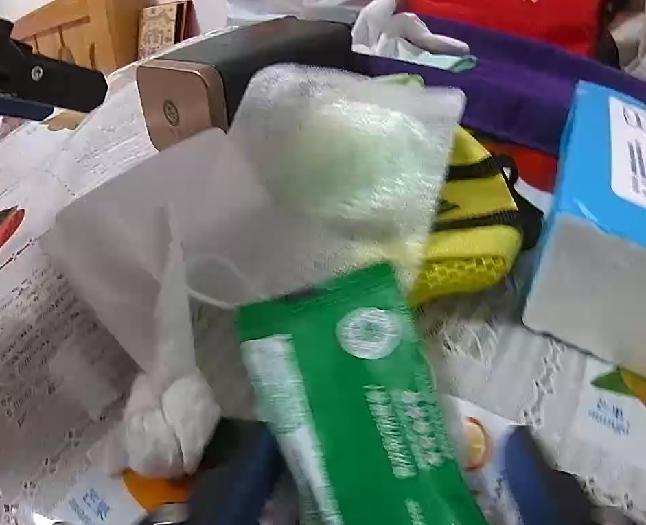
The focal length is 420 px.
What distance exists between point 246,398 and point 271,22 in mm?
260

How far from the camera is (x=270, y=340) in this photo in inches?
4.80

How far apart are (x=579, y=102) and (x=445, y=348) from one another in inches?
5.64

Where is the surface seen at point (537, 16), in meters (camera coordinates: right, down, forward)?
(0.218, -0.283, 0.366)

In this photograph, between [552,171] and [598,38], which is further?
[598,38]

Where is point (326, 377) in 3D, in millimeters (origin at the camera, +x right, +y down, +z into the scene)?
(1, 31, 112)

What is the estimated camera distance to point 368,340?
11.5 cm

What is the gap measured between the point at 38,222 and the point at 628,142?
0.31m

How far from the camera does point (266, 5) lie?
491 mm

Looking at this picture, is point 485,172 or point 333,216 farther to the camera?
point 485,172

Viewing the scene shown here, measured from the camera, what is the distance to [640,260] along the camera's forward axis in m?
0.10

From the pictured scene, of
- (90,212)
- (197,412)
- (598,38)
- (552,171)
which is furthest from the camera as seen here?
(598,38)

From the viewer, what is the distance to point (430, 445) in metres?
0.10

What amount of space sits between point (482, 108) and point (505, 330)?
166 mm

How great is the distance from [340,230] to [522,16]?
41.5 cm

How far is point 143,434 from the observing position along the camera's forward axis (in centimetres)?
10.3

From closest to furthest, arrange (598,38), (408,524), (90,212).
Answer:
(408,524) < (90,212) < (598,38)

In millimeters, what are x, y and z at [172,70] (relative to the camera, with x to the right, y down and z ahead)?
(-86, -107, 207)

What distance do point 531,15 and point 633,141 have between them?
1.091 ft

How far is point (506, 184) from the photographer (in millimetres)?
173

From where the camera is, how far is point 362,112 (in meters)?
0.15

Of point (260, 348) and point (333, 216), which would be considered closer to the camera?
point (260, 348)

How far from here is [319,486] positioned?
0.318ft
